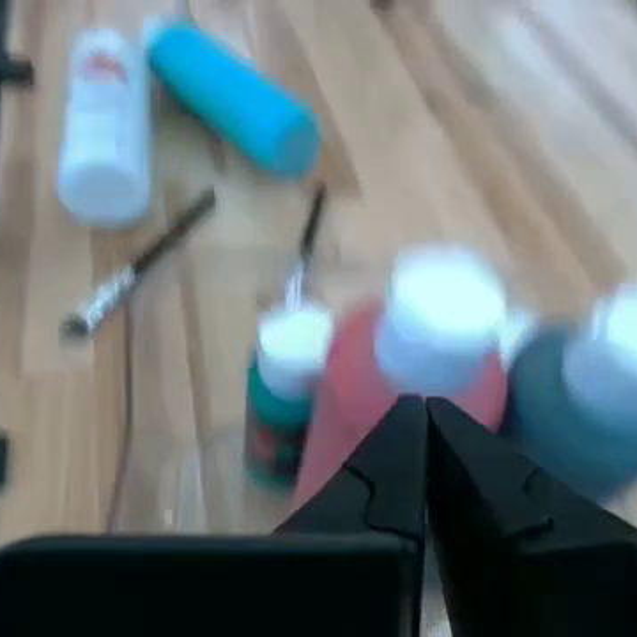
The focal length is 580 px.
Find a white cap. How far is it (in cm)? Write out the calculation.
Position in the image: (446, 303)
Opposite edges: (387, 307), (496, 337)
Size in the image = √((496 - 387)² + (337 - 307)²) = 113 px
Physical size ≈ 2.6 cm
Distance from the camera = focal length · physical size / size in the image = 580 · 2.6 / 113 = 13.3 cm
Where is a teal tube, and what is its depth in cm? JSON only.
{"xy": [260, 117], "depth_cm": 36.8}
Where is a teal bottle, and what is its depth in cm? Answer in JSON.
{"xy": [607, 372], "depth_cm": 13.7}
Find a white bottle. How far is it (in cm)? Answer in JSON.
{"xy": [105, 153], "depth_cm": 31.1}
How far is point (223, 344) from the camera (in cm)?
30.8
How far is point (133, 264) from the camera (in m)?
0.32
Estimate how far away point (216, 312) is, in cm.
32.0
